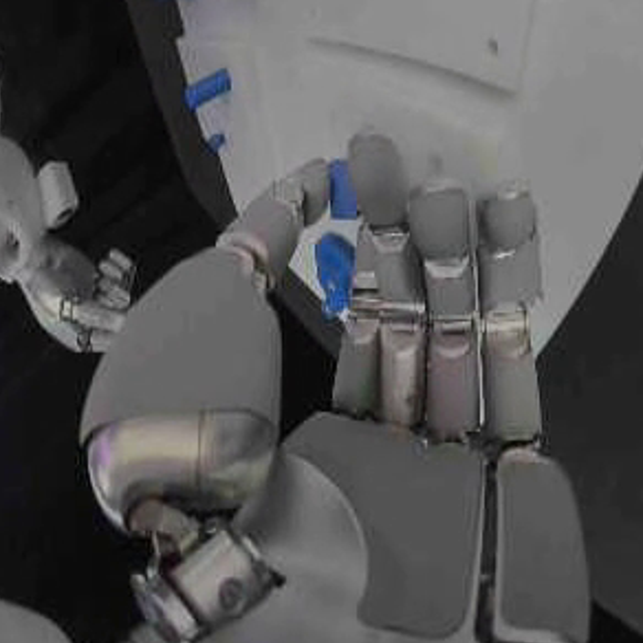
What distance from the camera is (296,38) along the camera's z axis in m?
0.137

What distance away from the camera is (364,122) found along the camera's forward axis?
13.1 centimetres

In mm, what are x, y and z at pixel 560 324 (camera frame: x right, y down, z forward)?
(121, 7, 127)

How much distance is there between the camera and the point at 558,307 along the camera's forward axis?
0.381 ft

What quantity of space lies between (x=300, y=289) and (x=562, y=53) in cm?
33.0

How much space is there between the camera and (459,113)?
0.331 ft

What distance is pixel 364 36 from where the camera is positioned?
10.2 centimetres

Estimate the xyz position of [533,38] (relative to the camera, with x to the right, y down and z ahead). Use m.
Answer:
(0.071, -0.070, 0.064)

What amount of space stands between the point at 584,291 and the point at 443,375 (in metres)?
0.085

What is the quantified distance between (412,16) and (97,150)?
0.959m

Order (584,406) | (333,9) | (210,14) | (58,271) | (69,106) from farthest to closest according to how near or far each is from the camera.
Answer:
(69,106) > (58,271) > (210,14) > (584,406) > (333,9)

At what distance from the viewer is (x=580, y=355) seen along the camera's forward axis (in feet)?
0.417

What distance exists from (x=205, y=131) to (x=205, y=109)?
30 millimetres

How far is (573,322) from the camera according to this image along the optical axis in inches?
4.74

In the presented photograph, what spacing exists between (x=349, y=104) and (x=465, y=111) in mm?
60

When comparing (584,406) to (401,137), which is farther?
(584,406)

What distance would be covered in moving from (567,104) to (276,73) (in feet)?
0.550

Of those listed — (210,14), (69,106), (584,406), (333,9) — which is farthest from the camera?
(69,106)

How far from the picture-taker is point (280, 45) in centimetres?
14.8

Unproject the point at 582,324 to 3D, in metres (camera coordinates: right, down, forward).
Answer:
(0.128, 0.008, 0.117)

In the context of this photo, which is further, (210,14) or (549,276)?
(210,14)

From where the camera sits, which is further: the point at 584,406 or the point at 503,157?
the point at 584,406

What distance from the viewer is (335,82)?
0.134 m
